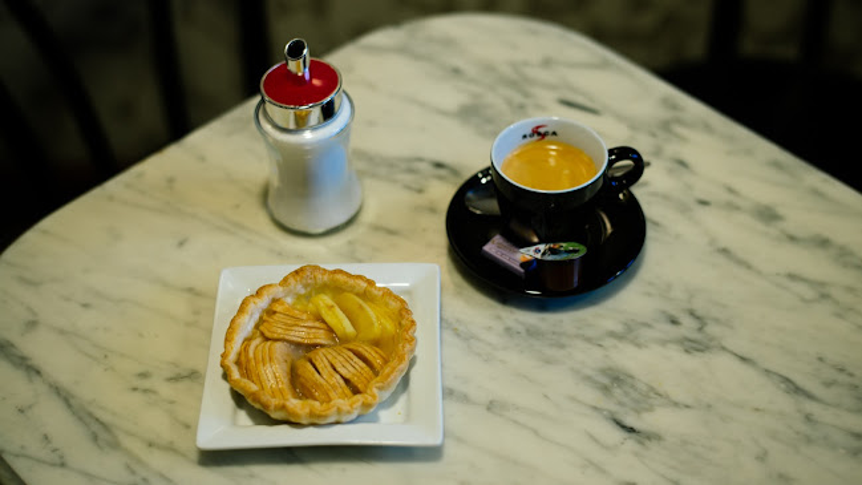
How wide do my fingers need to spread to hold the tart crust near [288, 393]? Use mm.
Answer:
around 119mm
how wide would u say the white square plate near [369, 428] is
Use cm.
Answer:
around 14cm
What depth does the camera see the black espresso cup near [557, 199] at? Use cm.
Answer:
around 71cm
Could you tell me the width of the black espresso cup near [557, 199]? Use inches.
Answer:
around 4in
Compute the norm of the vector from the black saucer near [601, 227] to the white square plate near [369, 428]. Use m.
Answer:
around 0.23m
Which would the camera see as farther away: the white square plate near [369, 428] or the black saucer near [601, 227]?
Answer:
the black saucer
